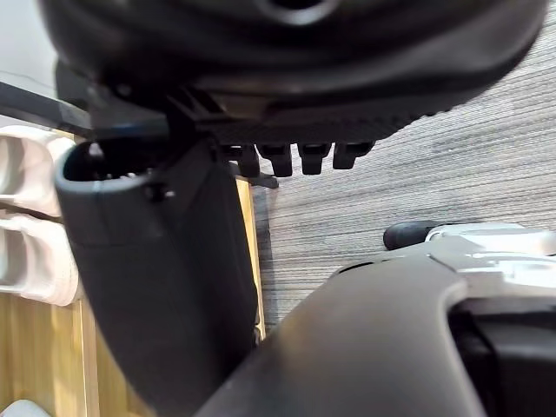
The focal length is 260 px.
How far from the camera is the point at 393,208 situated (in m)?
0.526

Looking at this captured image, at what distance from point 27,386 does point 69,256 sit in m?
0.253

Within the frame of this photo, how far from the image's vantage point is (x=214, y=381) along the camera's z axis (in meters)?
0.058

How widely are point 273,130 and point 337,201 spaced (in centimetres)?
53.7

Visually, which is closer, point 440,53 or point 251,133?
point 440,53

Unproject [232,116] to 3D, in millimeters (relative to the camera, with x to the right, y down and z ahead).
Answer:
(-11, -20, 54)

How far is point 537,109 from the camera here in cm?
42.6

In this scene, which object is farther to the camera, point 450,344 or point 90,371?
point 90,371

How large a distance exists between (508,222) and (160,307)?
56.2cm

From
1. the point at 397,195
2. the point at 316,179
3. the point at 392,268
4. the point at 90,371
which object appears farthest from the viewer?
the point at 316,179

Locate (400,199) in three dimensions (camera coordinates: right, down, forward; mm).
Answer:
(235, -27, 521)

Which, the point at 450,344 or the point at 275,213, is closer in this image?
the point at 450,344

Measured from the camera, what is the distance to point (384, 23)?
1.50 inches

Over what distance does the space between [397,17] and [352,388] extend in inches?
2.51

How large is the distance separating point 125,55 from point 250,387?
6.7cm

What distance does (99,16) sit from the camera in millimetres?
38

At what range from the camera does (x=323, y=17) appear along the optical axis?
1.49 inches

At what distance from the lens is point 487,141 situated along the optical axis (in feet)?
1.503

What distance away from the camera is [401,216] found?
519 mm

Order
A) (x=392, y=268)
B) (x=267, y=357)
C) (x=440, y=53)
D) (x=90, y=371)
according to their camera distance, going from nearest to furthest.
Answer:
(x=440, y=53) → (x=267, y=357) → (x=392, y=268) → (x=90, y=371)

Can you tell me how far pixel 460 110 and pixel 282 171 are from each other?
1.705 feet

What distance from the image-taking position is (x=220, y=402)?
0.055 metres

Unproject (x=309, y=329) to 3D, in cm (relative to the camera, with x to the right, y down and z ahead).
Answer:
(0.7, 2.9, 6.5)
